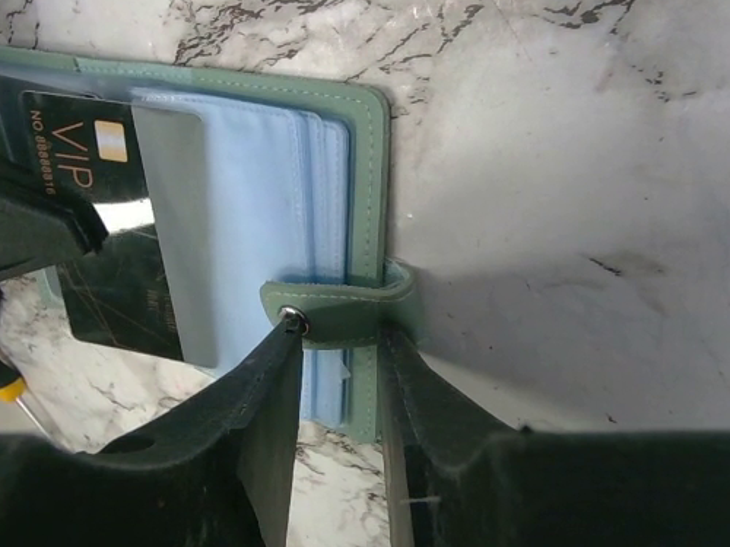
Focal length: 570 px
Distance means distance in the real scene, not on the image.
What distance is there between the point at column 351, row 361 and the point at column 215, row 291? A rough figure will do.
5 cm.
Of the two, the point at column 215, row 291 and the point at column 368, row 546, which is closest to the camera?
The point at column 215, row 291.
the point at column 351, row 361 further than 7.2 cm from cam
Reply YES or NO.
YES.
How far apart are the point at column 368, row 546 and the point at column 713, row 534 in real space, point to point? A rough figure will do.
19 cm.
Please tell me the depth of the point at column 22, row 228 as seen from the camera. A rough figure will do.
16 cm.
